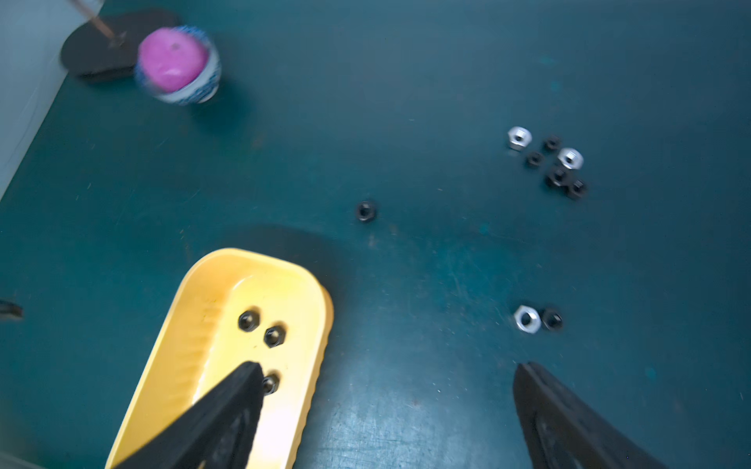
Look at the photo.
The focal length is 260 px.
In top-left-origin pixel coordinates, would checking whether the y of the paired black nut seen at 366,210 is below the y of the silver nut seen at 528,316 numerically return true?

yes

With y growing downward, would a filter keeping objects whose y is smaller than the y of the paired black nut seen at 366,210 keep the silver nut seen at 528,316?

no

